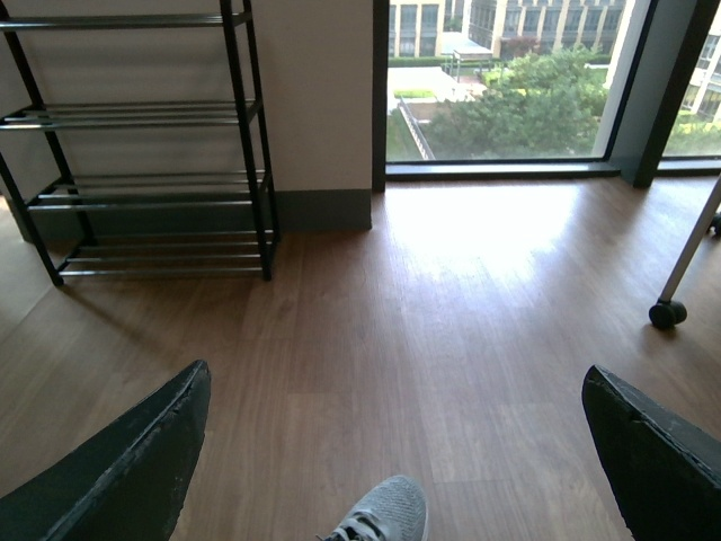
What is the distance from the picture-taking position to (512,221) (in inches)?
50.86

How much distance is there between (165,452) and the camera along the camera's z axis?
7.8 cm

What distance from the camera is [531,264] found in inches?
42.93

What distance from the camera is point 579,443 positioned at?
26.41 inches

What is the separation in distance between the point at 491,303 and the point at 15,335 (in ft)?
3.157

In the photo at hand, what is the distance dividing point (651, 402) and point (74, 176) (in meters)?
1.305

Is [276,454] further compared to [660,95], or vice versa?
[660,95]

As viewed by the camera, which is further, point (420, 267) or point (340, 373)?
point (420, 267)

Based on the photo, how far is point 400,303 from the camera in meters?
0.958

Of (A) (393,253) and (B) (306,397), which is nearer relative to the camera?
(B) (306,397)

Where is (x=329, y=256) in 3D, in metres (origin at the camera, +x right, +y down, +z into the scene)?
(-0.079, -0.049, 1.138)

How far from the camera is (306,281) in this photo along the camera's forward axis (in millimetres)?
1037

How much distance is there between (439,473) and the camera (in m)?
0.629

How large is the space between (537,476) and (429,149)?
1189mm

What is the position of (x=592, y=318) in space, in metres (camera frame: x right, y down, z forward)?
(0.471, 0.087, 0.910)

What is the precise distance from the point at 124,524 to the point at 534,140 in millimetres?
1707

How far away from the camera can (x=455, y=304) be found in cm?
95.1

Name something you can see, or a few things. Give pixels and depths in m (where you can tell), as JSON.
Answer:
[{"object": "rack", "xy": [145, 147]}, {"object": "leg", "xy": [667, 312], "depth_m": 0.856}]
